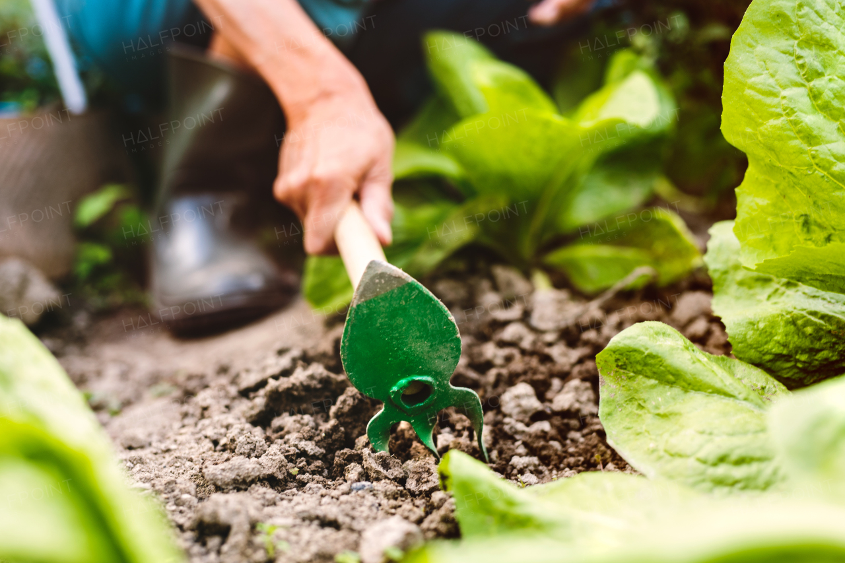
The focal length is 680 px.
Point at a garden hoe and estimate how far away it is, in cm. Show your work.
Pixel: (398, 342)
Opposite edges: (347, 207), (436, 455)
Apparent size = sqrt((436 - 347)^2 + (455 - 207)^2) = 263 px
Physical size: about 16.7 cm
Depth = focal length * physical size / apparent size = 680 * 16.7 / 263 = 43.2 cm
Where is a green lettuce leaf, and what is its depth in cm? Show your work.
Pixel: (687, 412)
Opposite edges: (599, 352), (781, 476)
Apparent size = sqrt((781 - 599)^2 + (476 - 352)^2) = 220 px
Physical size: about 13.1 cm
Depth = focal length * physical size / apparent size = 680 * 13.1 / 220 = 40.5 cm
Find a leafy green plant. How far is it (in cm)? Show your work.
Pixel: (530, 174)
Opposite edges: (310, 259), (658, 167)
Apparent size = sqrt((658 - 310)^2 + (259 - 167)^2) = 360 px
Physical size: about 36.0 cm
Depth = focal length * physical size / apparent size = 680 * 36.0 / 360 = 68.0 cm
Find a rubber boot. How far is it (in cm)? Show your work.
Pixel: (211, 195)
Opposite edges: (211, 331), (219, 63)
Apparent size = sqrt((219 - 211)^2 + (331 - 63)^2) = 268 px
Physical size: about 30.3 cm
Depth = focal length * physical size / apparent size = 680 * 30.3 / 268 = 76.9 cm
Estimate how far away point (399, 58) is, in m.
0.848
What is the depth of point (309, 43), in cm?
59.2
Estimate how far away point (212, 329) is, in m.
0.753
